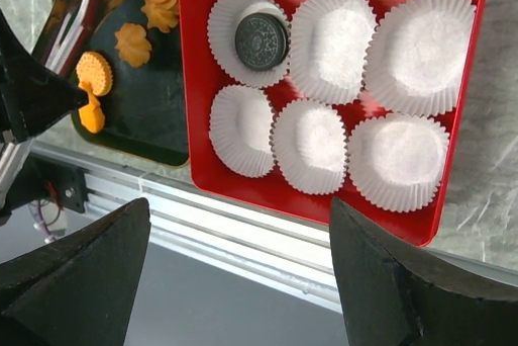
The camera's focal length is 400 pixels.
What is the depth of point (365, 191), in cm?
31.1
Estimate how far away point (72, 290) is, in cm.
8.7
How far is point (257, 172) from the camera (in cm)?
35.5
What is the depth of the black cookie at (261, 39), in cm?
31.0
